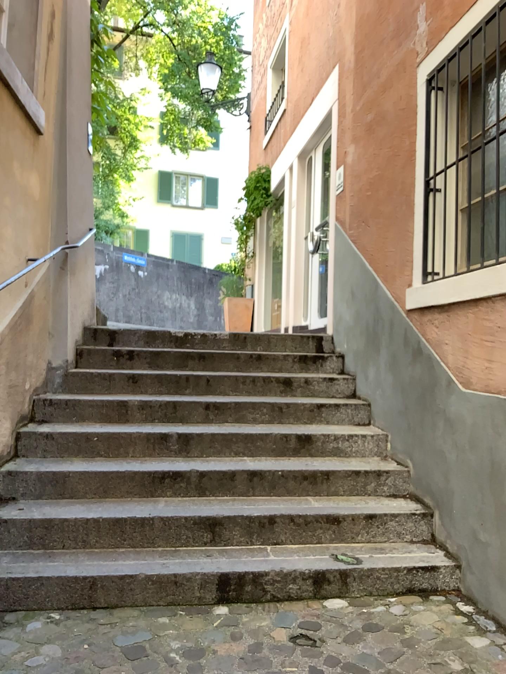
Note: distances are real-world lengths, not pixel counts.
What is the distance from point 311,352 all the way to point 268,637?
274 centimetres

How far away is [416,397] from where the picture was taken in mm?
3285

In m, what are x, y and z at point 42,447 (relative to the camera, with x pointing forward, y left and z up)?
(3.33, 1.25, -0.66)

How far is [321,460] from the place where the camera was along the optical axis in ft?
11.2

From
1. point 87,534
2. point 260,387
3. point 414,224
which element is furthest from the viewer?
point 260,387

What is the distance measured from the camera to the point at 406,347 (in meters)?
3.44

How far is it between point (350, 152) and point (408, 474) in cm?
270

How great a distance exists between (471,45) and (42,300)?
112 inches

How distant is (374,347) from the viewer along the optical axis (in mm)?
3959

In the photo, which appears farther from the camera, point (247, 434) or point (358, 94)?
point (358, 94)

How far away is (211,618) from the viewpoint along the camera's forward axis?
7.83ft

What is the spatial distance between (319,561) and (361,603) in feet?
0.85

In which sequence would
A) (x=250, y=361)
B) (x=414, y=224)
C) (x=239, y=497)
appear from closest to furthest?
(x=239, y=497) → (x=414, y=224) → (x=250, y=361)

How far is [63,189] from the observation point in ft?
12.9

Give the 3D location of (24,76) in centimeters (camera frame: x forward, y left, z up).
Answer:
(344, 140, 158)

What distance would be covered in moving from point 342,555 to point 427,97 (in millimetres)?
2600

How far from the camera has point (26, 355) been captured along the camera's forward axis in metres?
3.36

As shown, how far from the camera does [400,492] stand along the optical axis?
3.27 meters

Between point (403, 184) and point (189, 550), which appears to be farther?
point (403, 184)

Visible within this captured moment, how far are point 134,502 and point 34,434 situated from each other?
2.83 feet

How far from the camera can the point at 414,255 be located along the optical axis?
11.1ft

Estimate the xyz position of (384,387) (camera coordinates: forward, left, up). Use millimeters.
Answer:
(3748, -865, -344)

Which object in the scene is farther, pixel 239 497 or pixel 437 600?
pixel 239 497
